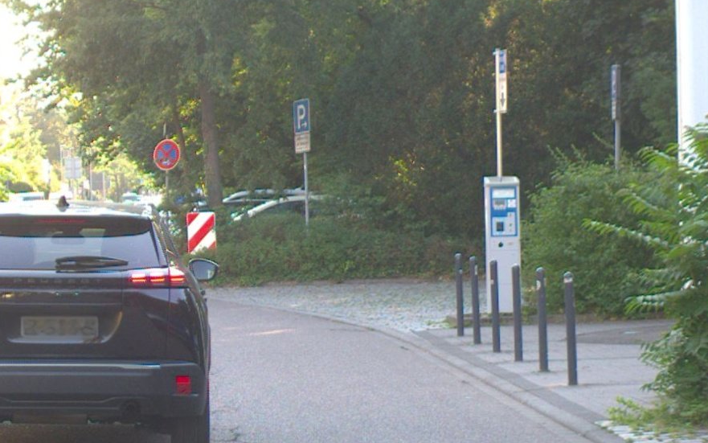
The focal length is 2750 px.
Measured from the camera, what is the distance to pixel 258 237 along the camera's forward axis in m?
50.2

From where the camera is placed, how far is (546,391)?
22336 millimetres

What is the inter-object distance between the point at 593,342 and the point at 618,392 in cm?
709

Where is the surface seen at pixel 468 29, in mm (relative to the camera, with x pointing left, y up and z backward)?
(-2062, 3434, -49829)

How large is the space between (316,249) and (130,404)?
34.8 meters

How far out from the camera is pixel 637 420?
1890 centimetres

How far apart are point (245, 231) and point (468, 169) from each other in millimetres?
4188

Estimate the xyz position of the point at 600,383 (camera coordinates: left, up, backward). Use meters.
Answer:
(-2.02, -1.32, -22.69)

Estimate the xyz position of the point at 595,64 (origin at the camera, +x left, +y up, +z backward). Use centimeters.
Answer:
(-430, 276, -4917)

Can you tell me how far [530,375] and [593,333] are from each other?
6.59 metres

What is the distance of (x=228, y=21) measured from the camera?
1885 inches

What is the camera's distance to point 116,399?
1501 cm

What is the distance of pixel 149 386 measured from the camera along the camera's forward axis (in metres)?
14.9

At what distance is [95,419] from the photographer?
591 inches

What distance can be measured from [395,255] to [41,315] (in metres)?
35.0

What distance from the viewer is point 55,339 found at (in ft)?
49.0

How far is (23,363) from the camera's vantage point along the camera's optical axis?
1502 cm

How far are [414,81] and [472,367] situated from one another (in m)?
24.3
